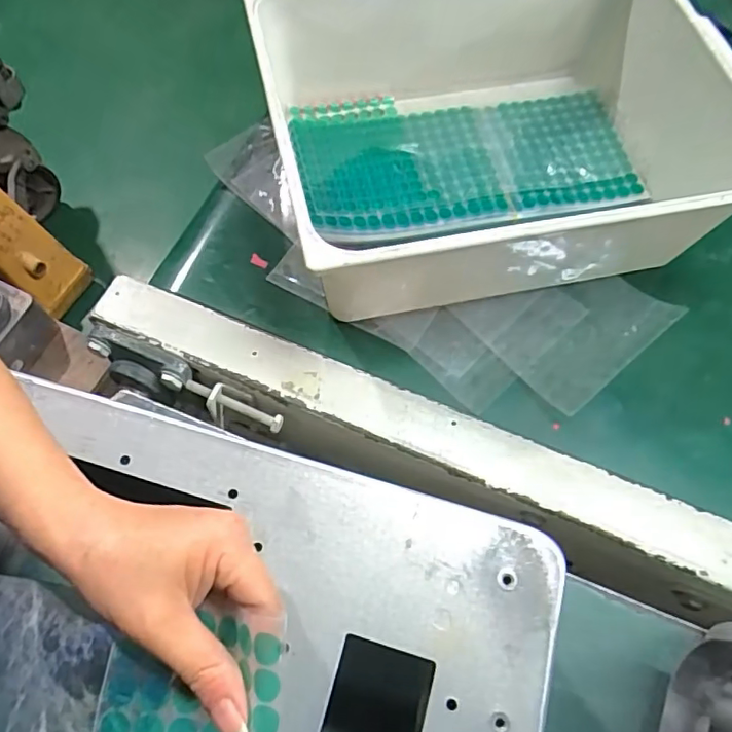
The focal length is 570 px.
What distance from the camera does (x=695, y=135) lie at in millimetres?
506

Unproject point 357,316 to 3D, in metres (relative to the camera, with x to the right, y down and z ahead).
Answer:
(-0.008, -0.039, 0.463)

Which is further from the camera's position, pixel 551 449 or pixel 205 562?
pixel 551 449

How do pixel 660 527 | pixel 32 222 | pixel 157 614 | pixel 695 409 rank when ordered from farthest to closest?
pixel 32 222, pixel 695 409, pixel 660 527, pixel 157 614

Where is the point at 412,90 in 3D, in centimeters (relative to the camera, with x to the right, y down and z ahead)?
(4.5, -26.9, 57.8)

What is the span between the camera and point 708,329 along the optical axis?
0.51 m

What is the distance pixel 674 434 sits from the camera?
453 mm

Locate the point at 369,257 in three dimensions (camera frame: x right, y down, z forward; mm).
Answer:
(2, -68, 366)

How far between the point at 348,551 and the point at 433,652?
60 millimetres

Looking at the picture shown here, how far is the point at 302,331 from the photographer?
0.47 metres

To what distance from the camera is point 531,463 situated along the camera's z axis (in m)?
0.43

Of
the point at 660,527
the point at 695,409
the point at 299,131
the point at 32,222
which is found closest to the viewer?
the point at 660,527

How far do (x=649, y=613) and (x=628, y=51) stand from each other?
48.2 cm

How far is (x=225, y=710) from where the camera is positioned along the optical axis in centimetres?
20.9

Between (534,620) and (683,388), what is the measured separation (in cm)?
27.9

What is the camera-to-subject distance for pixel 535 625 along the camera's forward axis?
0.894 feet

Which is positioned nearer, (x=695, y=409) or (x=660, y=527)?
(x=660, y=527)

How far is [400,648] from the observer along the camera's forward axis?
264 millimetres

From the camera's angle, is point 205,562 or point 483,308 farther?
point 483,308

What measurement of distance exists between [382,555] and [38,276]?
1209 mm

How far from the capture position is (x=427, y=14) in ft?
1.72

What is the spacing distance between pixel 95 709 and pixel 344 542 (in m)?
0.13

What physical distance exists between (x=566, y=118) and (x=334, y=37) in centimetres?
23.4
